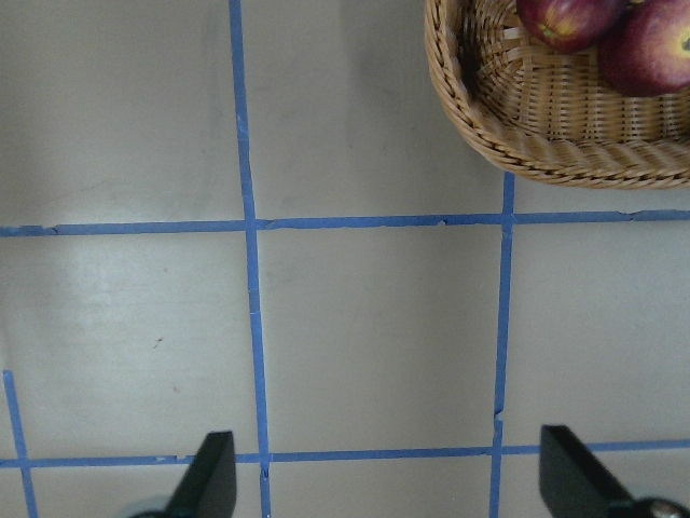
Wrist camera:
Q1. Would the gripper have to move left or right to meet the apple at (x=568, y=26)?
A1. right

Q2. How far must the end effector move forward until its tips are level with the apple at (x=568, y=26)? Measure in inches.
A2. about 9.3 inches

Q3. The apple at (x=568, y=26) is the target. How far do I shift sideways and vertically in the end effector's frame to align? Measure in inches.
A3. right: 6.0 inches; up: 8.1 inches

